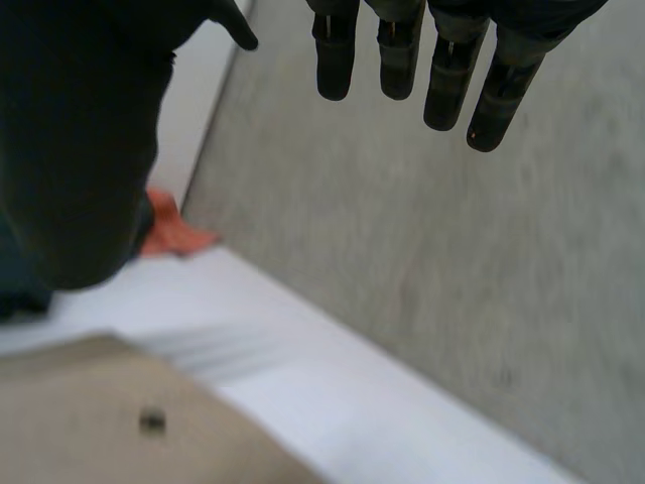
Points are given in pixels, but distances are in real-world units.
The point at (x=425, y=199) lies at a distance from the point at (x=642, y=248) of about 29.2 cm.
The range from the camera to the point at (x=624, y=201) is 51.0 cm.
Checking the point at (x=525, y=260) against the orange cloth at (x=170, y=233), the one with less depth is the point at (x=525, y=260).
The point at (x=476, y=462) lies at roughly 47.0 cm from the camera.
Between the point at (x=150, y=345) and the point at (x=425, y=199), the more distant from the lens is the point at (x=425, y=199).
The camera's distance to the point at (x=240, y=280) is greater than its distance to the point at (x=642, y=248) by 25.6 cm.
